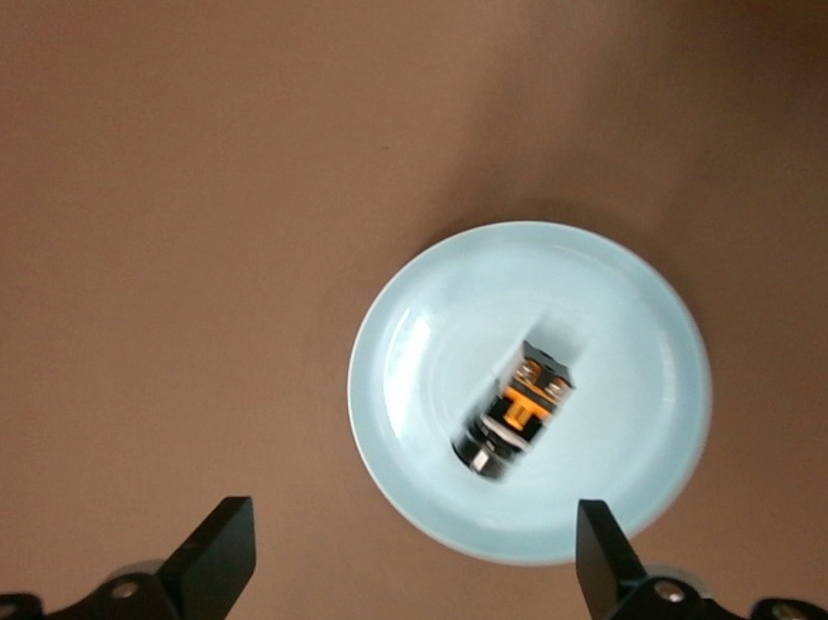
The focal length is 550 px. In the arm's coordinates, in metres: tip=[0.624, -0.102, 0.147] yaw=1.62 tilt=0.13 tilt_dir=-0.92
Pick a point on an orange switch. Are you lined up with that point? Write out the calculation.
Orange switch: pixel (513, 409)
Where the gripper would land: (458, 395)
Error right in the image ≈ 0.029 m
Error up in the image ≈ 0.004 m
Image right, in the arm's axes = (cos(yaw), sin(yaw)) = (cos(1.62), sin(1.62)) = (-0.049, 0.999)
Image up, in the arm's axes = (-sin(yaw), cos(yaw)) = (-0.999, -0.049)
Move = error right × image right + error up × image up = 0.029 × (-0.049, 0.999) + 0.004 × (-0.999, -0.049) = (-0.005, 0.029) m
Goal = tip + move = (0.624, -0.102) + (-0.005, 0.029) = (0.619, -0.073) m
Length of the move = √((-0.005)² + 0.029²) = 0.029 m
Lined up (within 0.02 m)? 0.029 ≥ 0.02, so no
